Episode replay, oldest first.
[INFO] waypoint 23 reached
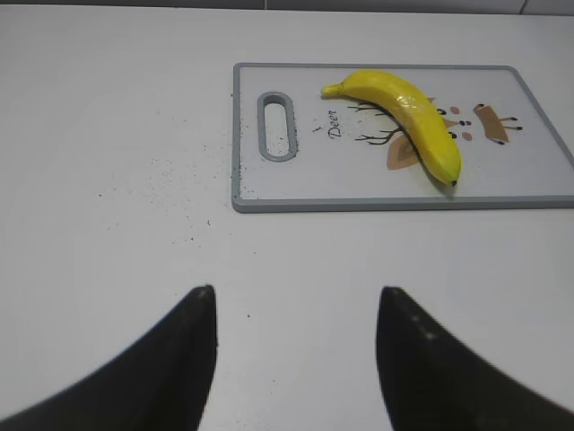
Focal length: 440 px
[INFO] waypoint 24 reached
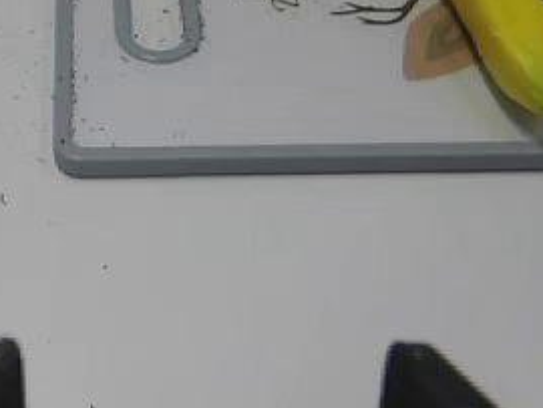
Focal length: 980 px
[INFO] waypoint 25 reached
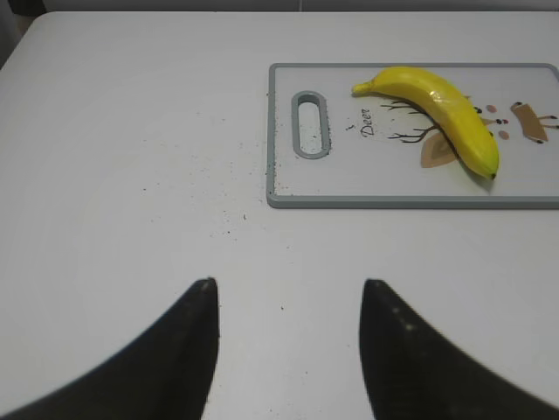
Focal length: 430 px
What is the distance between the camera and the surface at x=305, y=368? 12.6 inches
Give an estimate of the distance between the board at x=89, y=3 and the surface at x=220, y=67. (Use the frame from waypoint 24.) 2.9 inches
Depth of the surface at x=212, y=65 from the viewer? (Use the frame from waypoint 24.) 17.5 inches
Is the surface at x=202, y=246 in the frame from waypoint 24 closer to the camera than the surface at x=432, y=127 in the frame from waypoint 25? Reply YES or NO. YES
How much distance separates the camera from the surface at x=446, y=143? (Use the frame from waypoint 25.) 17.9 inches
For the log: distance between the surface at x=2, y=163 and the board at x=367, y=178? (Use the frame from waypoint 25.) 15.0 inches
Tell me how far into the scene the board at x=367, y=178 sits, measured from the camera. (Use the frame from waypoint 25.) 16.9 inches
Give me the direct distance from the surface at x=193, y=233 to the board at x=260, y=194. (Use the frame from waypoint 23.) 2.9 inches
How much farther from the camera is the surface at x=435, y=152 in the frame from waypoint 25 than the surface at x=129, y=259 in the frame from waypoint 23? 2.9 inches
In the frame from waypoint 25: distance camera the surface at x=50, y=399 2.6 inches
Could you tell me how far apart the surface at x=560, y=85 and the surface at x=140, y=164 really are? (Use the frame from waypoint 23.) 19.9 inches
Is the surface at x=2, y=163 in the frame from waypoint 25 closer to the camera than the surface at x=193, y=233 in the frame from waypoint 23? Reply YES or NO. NO
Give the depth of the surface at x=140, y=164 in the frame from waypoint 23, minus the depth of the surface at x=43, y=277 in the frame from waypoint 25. 2.9 inches
